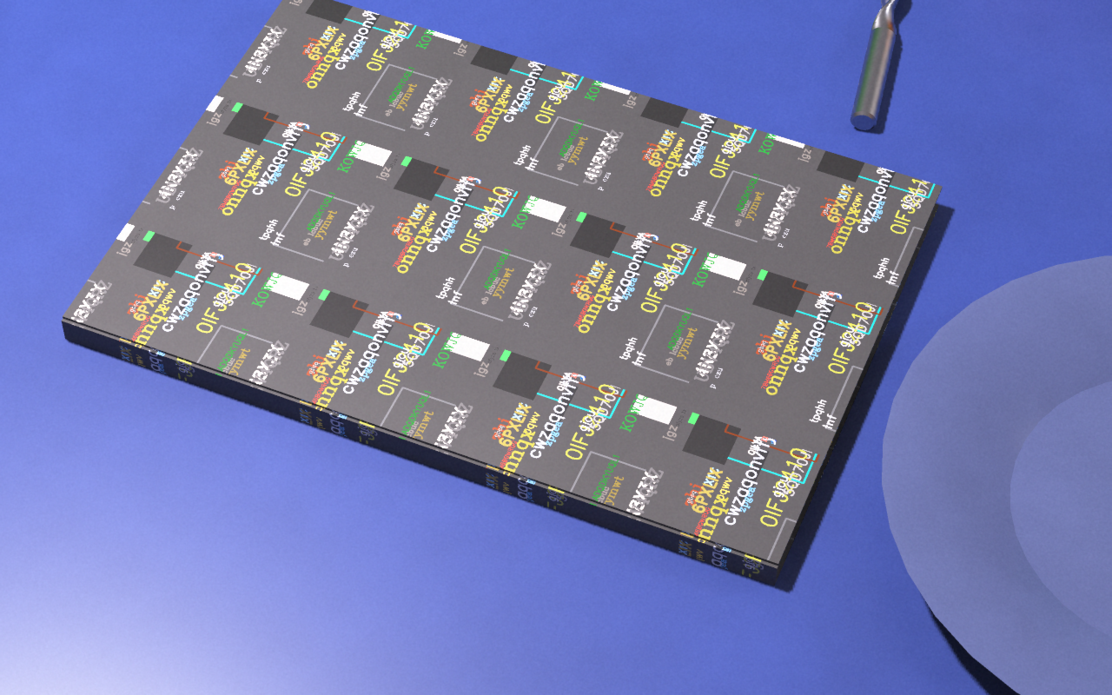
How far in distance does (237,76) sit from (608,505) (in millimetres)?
210

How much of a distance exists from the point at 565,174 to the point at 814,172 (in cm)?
8.0

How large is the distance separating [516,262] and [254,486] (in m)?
0.11

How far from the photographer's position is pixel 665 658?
0.73 meters

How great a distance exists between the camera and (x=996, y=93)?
0.87 meters

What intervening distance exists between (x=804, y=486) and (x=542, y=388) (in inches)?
3.32

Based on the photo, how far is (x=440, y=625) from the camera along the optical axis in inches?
28.83

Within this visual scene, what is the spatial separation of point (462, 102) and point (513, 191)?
0.04m

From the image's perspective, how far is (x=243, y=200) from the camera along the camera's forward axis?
0.82 m

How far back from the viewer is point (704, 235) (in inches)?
31.98

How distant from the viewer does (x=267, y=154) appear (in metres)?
0.83

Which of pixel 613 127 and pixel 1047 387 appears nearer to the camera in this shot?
pixel 1047 387

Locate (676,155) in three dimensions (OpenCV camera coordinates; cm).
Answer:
(3.9, -6.2, 83.4)

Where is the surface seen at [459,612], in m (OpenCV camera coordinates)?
(-0.028, 0.076, 0.735)

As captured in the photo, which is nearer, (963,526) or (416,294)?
(963,526)

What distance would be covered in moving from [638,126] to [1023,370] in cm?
15.2

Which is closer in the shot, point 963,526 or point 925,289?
point 963,526

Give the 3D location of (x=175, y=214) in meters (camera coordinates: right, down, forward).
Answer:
(-0.120, -0.042, 0.815)

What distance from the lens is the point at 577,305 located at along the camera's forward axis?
79.4cm

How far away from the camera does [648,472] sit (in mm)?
755

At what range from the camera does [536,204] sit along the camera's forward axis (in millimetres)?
820
